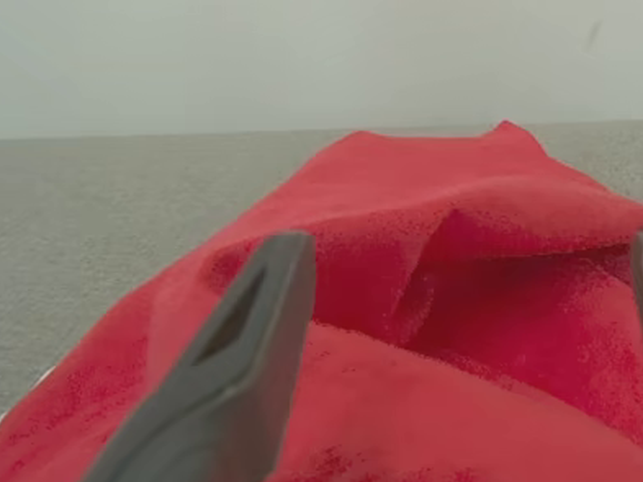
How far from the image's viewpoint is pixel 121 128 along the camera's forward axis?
74.4 centimetres

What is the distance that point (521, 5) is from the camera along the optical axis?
1.787ft

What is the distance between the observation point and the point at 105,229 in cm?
40.0

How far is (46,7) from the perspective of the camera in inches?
28.07

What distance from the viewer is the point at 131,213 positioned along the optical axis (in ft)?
1.33

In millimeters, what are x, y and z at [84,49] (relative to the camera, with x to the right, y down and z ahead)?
(-192, -160, 720)

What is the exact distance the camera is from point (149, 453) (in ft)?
0.26

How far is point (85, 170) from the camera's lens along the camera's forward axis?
1.561ft

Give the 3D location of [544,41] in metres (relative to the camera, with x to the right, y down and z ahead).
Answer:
(0.157, -0.143, 0.550)

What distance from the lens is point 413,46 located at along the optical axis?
23.42 inches

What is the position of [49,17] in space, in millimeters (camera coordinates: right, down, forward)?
(-218, -185, 717)

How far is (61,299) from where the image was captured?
1.148 ft
